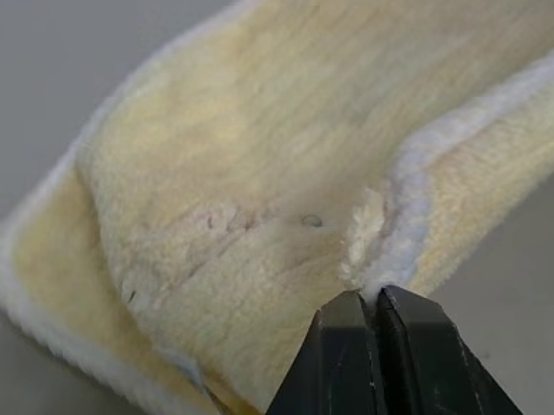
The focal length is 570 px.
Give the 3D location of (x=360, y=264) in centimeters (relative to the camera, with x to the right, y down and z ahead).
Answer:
(1.4, 1.0, 9.6)

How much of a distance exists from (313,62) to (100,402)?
0.440 ft

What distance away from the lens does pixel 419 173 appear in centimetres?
11.2

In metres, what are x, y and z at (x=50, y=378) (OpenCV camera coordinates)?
(-0.070, 0.054, 0.176)

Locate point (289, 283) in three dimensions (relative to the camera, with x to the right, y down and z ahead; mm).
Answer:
(3, 18, 129)

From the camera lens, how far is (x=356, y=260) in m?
0.10

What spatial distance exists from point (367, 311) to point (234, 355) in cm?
4.6

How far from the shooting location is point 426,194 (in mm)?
110

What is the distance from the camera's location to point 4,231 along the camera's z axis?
21.0 centimetres

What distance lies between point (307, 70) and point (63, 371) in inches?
5.10

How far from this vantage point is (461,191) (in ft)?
0.39

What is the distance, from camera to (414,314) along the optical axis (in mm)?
78

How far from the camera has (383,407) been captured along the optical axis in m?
0.06

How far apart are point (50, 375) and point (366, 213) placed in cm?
12.5

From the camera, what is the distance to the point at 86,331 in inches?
7.03

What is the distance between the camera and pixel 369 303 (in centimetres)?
9.0
